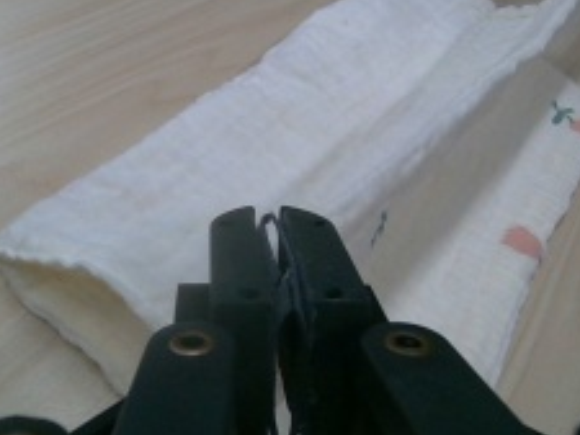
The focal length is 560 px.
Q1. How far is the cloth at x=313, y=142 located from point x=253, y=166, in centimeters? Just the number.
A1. 2.8

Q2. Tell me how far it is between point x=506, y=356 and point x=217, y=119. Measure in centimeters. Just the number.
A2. 13.4

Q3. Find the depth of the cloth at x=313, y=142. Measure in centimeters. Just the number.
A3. 22.5

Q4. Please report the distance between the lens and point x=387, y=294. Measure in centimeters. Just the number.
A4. 19.8

